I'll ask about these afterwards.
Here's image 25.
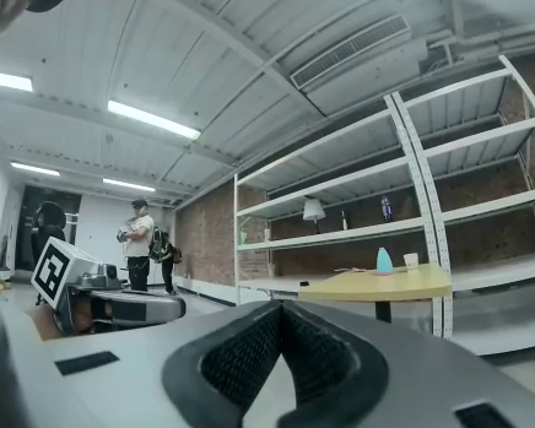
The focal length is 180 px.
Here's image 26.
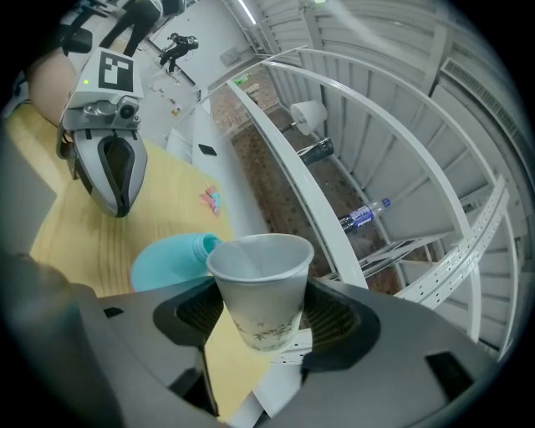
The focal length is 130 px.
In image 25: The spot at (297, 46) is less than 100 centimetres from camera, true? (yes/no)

no

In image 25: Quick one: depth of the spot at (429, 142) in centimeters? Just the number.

136

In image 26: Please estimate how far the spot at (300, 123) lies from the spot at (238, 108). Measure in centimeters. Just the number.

181

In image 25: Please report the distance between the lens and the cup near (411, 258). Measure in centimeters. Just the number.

76

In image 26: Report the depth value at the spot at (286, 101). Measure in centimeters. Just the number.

112

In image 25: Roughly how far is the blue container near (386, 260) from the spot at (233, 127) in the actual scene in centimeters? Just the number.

277

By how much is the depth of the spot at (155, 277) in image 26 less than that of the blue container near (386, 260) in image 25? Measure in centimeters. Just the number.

73

